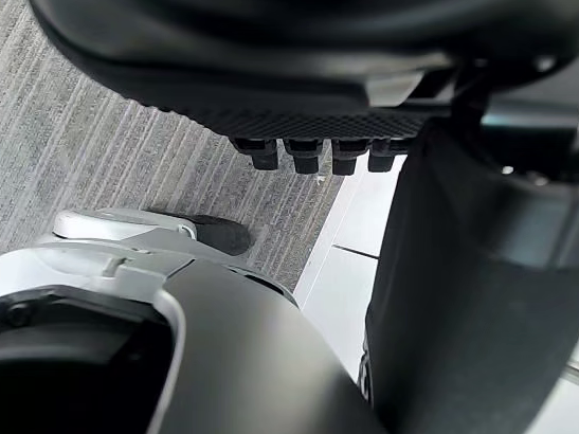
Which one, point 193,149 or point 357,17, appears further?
point 193,149

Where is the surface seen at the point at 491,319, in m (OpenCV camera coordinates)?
(0.028, 0.014, 0.041)

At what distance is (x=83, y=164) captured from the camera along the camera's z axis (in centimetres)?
55.9

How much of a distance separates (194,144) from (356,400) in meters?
0.587

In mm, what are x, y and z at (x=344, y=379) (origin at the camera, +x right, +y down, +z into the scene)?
(11, 33, 62)

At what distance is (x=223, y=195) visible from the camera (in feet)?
1.984

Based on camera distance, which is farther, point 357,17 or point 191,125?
point 191,125

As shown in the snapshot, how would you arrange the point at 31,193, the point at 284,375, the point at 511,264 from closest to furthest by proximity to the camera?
the point at 511,264 → the point at 284,375 → the point at 31,193

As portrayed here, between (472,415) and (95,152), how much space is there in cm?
63.6

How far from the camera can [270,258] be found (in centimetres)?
62.5

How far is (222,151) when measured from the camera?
1.976 ft

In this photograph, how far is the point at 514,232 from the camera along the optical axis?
36 millimetres

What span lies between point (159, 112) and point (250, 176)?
186 millimetres

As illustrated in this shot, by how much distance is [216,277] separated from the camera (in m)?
0.082

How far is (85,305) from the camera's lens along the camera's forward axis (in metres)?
0.074

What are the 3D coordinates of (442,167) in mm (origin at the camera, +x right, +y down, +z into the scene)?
(23, -7, 45)

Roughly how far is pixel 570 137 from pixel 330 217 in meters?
0.587

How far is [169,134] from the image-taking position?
58.4 cm

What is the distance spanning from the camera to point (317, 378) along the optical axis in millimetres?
60

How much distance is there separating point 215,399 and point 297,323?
0.027 metres

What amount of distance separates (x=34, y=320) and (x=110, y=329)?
0.64 inches

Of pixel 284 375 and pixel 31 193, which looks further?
pixel 31 193

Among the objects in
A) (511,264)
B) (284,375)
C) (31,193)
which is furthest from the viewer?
(31,193)
